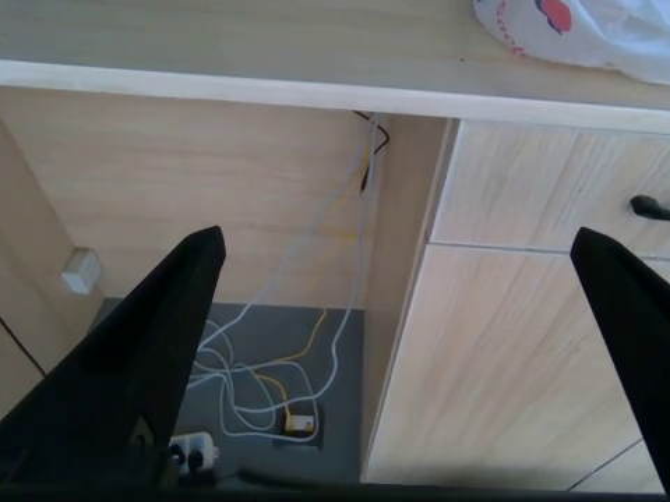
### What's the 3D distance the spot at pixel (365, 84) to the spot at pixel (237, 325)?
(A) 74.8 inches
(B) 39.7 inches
B

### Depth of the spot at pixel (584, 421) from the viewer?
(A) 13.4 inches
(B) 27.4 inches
B

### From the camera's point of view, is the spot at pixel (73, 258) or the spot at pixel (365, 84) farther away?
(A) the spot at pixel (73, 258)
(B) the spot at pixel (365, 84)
A

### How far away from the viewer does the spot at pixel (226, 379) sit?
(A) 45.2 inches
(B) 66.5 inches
A

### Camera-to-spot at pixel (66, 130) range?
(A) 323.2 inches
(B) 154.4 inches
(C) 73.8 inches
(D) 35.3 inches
D

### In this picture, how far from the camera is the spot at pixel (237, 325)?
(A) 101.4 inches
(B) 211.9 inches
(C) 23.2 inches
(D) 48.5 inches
D

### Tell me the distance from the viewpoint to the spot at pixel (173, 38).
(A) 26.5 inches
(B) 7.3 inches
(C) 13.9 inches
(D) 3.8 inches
C

